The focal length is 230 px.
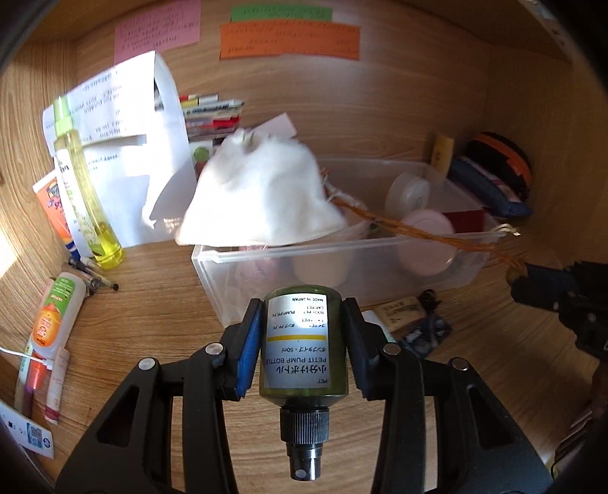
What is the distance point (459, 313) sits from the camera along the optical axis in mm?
178

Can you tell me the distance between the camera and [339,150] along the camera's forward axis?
365 mm

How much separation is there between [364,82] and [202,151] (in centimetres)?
26.9

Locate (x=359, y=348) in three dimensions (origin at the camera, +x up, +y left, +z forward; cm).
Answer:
(-3.9, -2.1, 7.9)

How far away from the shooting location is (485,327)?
0.530 feet

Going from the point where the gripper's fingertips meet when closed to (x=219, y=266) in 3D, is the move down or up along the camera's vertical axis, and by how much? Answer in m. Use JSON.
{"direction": "up", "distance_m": 0.022}

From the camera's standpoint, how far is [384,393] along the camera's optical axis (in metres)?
0.065

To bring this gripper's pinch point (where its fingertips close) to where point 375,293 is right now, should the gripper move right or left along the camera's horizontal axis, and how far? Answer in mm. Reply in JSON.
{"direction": "right", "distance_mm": 57}

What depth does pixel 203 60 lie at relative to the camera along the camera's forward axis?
9.05 inches

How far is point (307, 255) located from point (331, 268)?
0.021 m

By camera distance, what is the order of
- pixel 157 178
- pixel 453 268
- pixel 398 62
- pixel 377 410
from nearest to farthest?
pixel 377 410
pixel 453 268
pixel 157 178
pixel 398 62

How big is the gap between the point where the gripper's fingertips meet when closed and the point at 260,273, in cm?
3.4

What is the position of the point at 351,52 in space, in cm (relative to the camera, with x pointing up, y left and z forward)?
(29.4, -7.2, 26.0)

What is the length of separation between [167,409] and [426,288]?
21.0 cm

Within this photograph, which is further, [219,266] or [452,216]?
[452,216]

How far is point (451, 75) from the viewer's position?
0.286 metres

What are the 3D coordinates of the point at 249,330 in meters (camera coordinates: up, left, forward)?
(-0.035, 0.023, 0.090)

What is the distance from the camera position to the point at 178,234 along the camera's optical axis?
129 millimetres

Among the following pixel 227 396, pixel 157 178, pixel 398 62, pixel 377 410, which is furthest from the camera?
pixel 398 62

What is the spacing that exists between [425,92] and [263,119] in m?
0.293

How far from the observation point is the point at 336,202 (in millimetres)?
183

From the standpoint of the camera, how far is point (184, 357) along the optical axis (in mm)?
149

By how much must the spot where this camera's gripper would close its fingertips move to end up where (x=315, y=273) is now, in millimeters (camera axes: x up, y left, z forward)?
(17, -8, 19)

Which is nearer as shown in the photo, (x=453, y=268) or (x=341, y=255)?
(x=341, y=255)

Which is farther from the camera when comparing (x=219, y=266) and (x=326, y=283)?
(x=326, y=283)

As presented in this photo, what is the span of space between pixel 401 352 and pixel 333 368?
0.092ft

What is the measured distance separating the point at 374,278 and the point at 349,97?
296 millimetres
